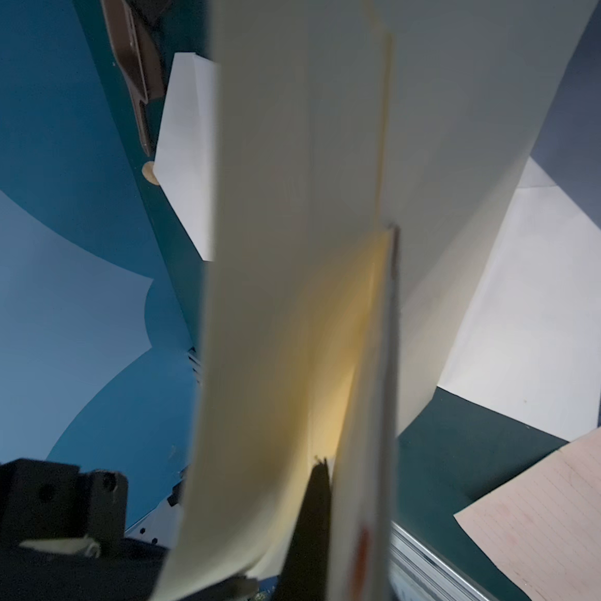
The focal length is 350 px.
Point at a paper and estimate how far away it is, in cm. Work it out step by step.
Location: (529, 352)
Opposite edges: (512, 417), (591, 221)
Span in pixels = sqrt((591 - 512)^2 + (417 - 221)^2) = 211 px
Real span: about 11.3 cm
Distance from the camera = focal length * real span / span in pixels = 350 * 11.3 / 211 = 18.7 cm
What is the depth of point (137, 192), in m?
0.61
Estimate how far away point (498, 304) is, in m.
0.19
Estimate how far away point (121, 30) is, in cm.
36.5
